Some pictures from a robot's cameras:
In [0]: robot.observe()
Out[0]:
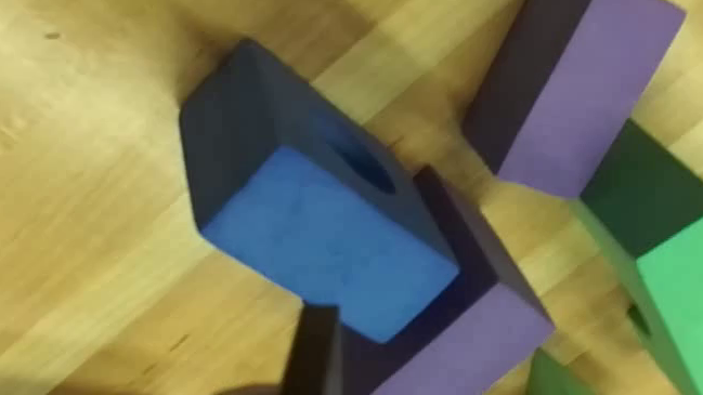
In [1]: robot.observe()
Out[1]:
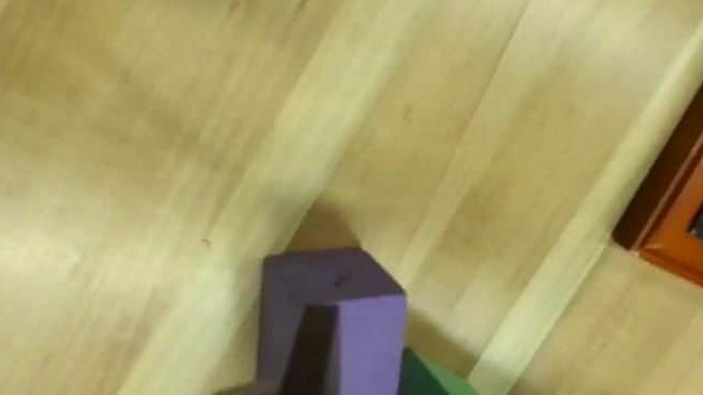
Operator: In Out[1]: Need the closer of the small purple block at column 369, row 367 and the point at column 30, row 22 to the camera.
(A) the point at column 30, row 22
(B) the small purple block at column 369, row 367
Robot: A
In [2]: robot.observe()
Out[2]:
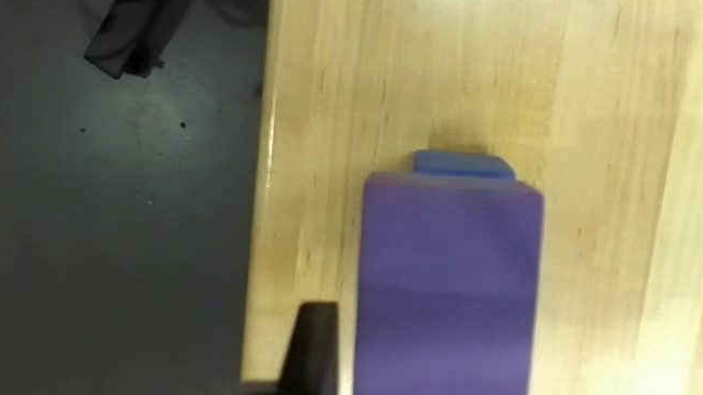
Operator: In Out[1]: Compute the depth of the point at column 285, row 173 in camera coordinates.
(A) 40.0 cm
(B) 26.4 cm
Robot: B
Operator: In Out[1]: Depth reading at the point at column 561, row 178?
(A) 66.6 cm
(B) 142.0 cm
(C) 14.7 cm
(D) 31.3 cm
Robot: D
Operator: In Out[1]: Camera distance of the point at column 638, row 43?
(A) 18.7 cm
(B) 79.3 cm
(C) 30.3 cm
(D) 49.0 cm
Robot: C
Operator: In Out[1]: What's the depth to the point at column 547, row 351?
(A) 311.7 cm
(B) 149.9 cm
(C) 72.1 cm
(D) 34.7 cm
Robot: D
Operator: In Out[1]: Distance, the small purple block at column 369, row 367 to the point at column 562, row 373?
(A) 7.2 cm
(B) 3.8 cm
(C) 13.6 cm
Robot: C
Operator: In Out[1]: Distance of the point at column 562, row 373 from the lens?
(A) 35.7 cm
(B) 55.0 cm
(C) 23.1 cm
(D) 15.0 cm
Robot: A
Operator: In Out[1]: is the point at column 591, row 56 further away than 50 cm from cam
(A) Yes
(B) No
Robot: B
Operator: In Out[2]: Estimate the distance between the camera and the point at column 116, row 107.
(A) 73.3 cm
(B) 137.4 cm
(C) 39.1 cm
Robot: B
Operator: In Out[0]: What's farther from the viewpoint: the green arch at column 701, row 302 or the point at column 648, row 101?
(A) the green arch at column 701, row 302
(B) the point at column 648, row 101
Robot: B
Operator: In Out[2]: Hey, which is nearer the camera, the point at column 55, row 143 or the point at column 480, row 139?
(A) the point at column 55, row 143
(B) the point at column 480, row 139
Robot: B
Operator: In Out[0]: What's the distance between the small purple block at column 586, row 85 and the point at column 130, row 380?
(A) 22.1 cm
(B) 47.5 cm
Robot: A
